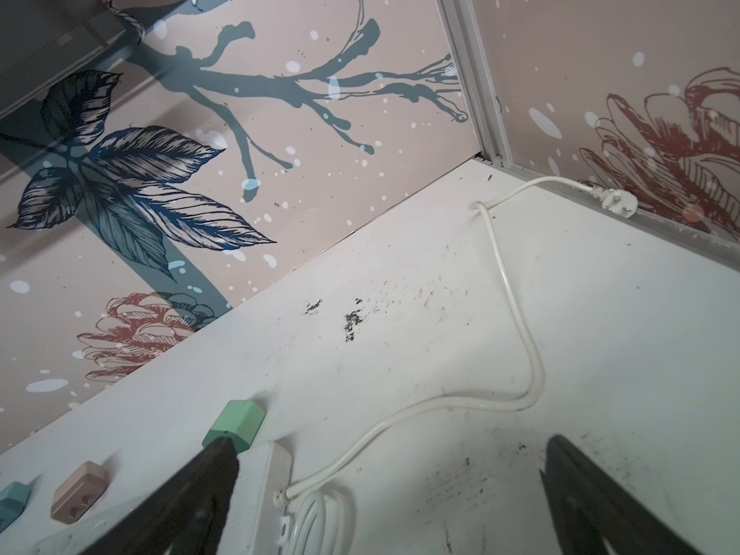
Estimate how far from the lens the spot at pixel 608,69 is.
(A) 10.8 inches
(B) 18.6 inches
=> (A) 10.8 inches
Which one is more in the foreground, the spot at pixel 507,494 or the spot at pixel 356,318?
(A) the spot at pixel 507,494
(B) the spot at pixel 356,318
=> (A) the spot at pixel 507,494
Using depth, how far is the spot at pixel 608,69 from the spot at pixel 48,381?
(A) 38.3 inches
(B) 65.9 inches
=> (A) 38.3 inches
Is the spot at pixel 144,467 more distant from the camera than 30 inches?
(A) No
(B) Yes
=> (A) No
